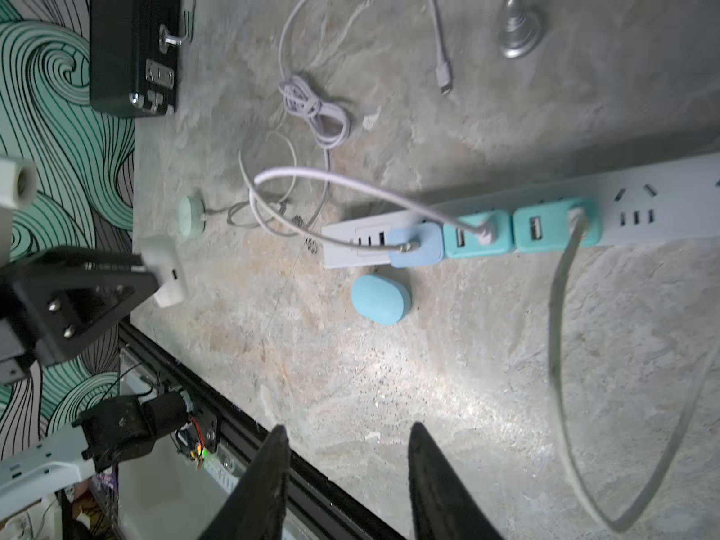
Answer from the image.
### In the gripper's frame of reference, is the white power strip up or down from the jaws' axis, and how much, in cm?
up 4.5 cm

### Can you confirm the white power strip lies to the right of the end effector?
yep

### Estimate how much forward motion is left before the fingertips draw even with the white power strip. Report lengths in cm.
10.7 cm

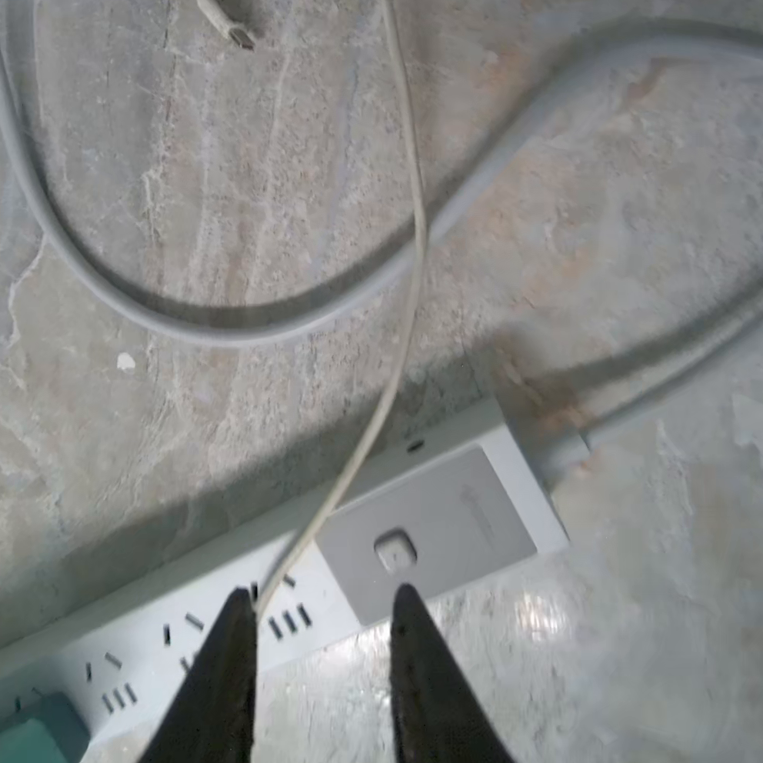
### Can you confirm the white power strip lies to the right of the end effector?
yep

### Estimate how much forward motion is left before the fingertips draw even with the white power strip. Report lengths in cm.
6.6 cm

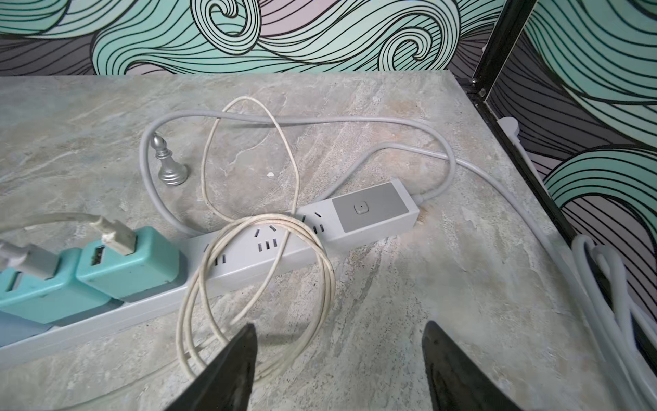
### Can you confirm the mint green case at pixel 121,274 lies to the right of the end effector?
nope

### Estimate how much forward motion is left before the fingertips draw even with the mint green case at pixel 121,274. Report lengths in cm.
4.8 cm

